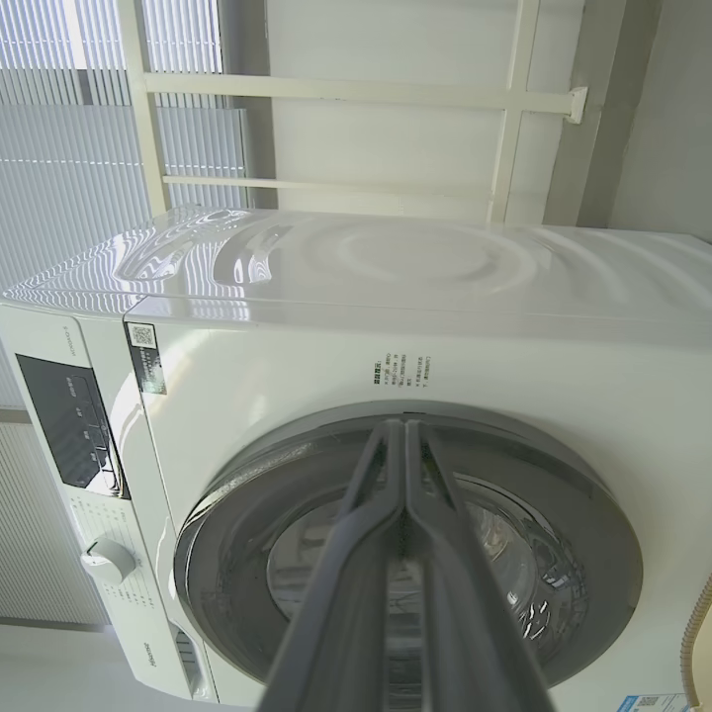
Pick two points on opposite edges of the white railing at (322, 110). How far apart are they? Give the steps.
Actual size ~ 91.2 cm
Edge pixels: (133, 110), (581, 110)
Apparent size = 581 - 133 = 448 px
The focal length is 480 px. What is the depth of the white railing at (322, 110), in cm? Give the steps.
Distance = focal length * actual size / apparent size = 480 * 91.2 / 448 = 97.7 cm
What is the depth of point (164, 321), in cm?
37.9
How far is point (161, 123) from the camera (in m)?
1.115
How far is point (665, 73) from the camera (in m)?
0.826
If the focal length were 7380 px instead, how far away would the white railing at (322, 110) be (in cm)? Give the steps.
Distance = focal length * actual size / apparent size = 7380 * 91.2 / 448 = 1502.4 cm
